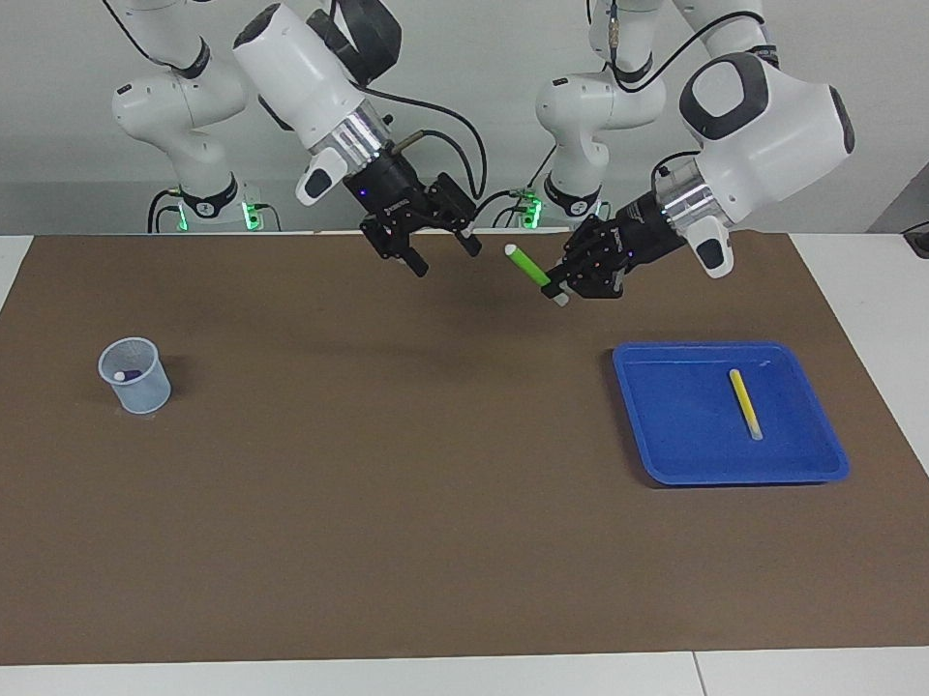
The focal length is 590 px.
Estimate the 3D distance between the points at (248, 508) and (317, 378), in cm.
25.1
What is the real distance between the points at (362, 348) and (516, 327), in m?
0.289
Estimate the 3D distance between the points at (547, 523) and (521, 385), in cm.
24.3
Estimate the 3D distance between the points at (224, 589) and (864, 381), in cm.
112.9
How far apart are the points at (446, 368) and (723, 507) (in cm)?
48.1
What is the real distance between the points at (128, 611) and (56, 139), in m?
1.490
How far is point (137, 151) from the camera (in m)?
1.777
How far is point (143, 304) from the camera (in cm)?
111.9
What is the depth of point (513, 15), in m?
1.518
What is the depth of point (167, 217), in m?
1.436
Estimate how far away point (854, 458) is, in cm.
95.6
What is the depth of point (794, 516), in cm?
90.5
